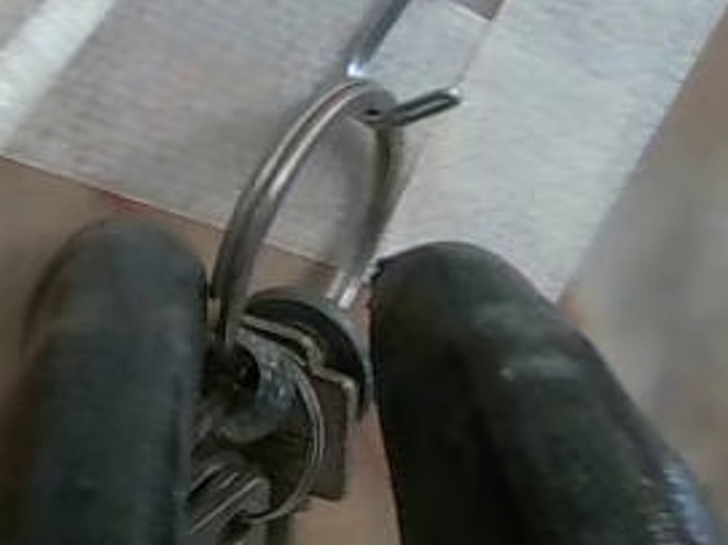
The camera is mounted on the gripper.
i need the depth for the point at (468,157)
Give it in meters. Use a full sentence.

In camera coordinates, the point at (468,157) has a depth of 0.137 m.

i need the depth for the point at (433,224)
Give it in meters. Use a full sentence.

In camera coordinates, the point at (433,224) has a depth of 0.138 m.

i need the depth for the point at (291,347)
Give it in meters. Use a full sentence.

In camera coordinates, the point at (291,347) has a depth of 0.120 m.

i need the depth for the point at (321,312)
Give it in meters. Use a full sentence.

In camera coordinates, the point at (321,312) has a depth of 0.124 m.

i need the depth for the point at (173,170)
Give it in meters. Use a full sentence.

In camera coordinates, the point at (173,170) has a depth of 0.116 m.

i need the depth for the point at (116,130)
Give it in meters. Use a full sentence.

In camera coordinates, the point at (116,130) has a depth of 0.111 m.

